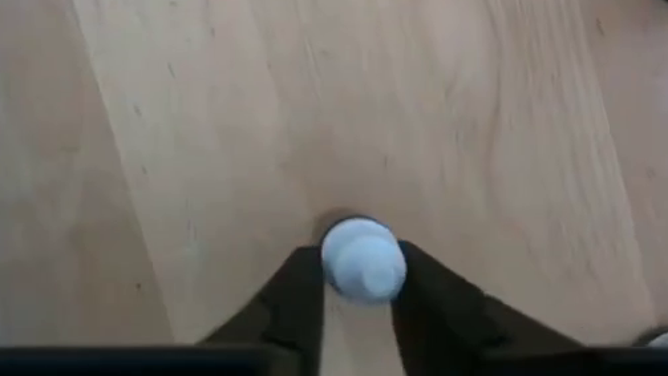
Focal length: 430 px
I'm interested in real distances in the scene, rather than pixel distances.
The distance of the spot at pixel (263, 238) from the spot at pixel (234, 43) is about 5.5 centimetres.
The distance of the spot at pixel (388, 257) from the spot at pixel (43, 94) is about 10.0 centimetres.
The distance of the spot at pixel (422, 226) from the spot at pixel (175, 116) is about 7.6 centimetres.
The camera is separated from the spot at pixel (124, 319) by 11.5 centimetres.
